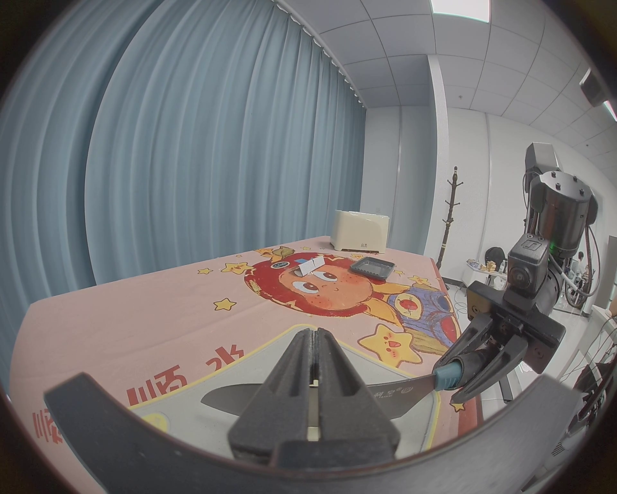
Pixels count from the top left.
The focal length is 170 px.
What's the range from the camera to the coat stand? If something is missing from the image, reply NOT_FOUND.
About 196.6 centimetres.
Can you tell me whether point (411, 114) or point (190, 133) is closer to the camera?
Point (190, 133).
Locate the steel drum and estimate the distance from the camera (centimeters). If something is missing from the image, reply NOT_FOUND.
NOT_FOUND
How far off is point (381, 278) from whoever took this picture?
About 40.0 centimetres.
In this picture, how far from the camera is the cream toaster? If something is missing from the image, reply NOT_FOUND.
About 64.9 centimetres.
